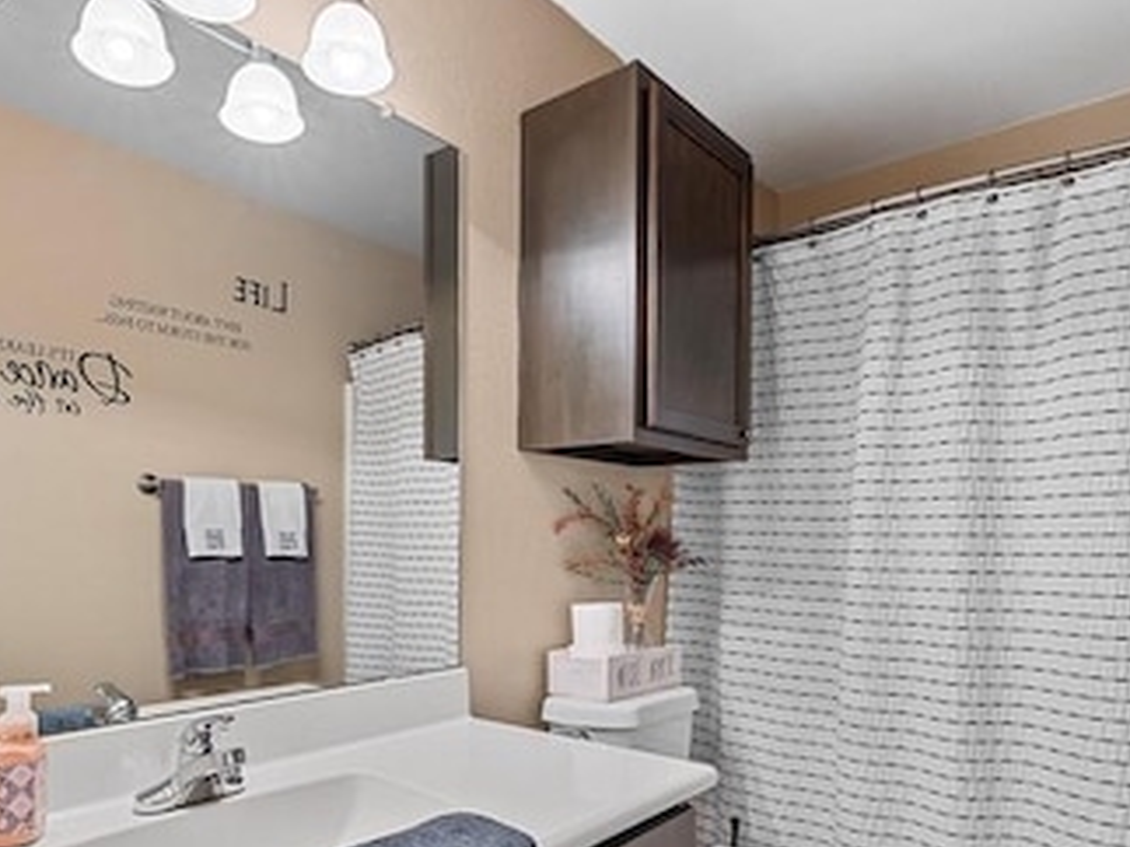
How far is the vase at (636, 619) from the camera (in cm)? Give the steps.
Edge pixels: (637, 584), (633, 646)
Real size ≈ 15.3 cm
Size in pixels = √((637 - 633)² + (646 - 584)²) = 62 px
Focal length ≈ 850 px
Depth = focal length · real size / size in pixels = 850 · 15.3 / 62 = 209.8 cm
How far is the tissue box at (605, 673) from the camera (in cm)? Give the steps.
Edge pixels: (545, 676), (681, 672)
Real size ≈ 29.4 cm
Size in pixels = √((681 - 545)² + (676 - 672)²) = 136 px
Depth = focal length · real size / size in pixels = 850 · 29.4 / 136 = 183.8 cm
